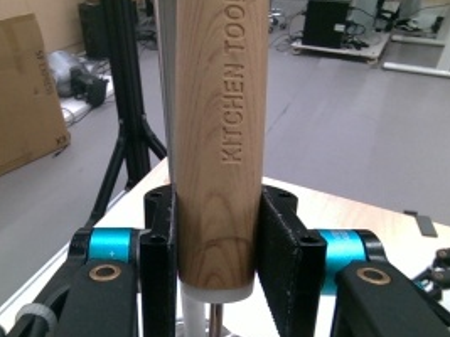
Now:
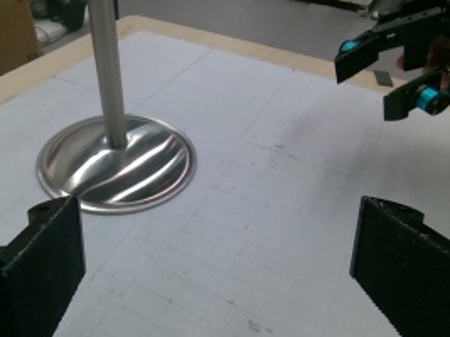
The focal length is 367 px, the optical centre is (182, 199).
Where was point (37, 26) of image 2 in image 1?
[63, 106]
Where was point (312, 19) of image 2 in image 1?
[324, 74]
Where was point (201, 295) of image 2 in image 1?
out of view
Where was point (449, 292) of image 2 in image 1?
on the gripper
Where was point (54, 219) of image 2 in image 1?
on the gripper
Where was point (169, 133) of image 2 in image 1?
out of view
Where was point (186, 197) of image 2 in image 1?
out of view
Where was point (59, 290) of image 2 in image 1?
on the gripper
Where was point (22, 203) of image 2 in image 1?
out of view
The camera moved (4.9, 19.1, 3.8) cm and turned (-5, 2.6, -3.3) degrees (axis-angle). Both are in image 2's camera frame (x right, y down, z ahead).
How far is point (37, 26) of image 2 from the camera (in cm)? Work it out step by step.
In image 1: (63, 106)
Lens distortion: small
Without the rotation = (63, 106) rotated by (5, -2.6, 3.3) degrees = (47, 62)
Disparity in y = 62 − 26 = 36 px
Pixels from centre = 62 − 199 = -137 px
Depth = (focal length × move down − pixels from centre × move ahead) / disparity = (367 × 19.1 − (-137) × 3.8) / 36 = (7009.7 − (-520.6)) / 36 = 7530.3 / 36 = 209.2 cm
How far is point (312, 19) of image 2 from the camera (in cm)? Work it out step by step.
In image 1: (324, 74)
Lens distortion: small
Without the rotation = (324, 74) rotated by (5, -2.6, 3.3) degrees = (317, 48)
Disparity in y = 48 − 19 = 29 px
Pixels from centre = 48 − 199 = -151 px
Depth = (focal length × move down − pixels from centre × move ahead) / disparity = (367 × 19.1 − (-151) × 3.8) / 29 = (7009.7 − (-573.8)) / 29 = 7583.5 / 29 = 261.5 cm
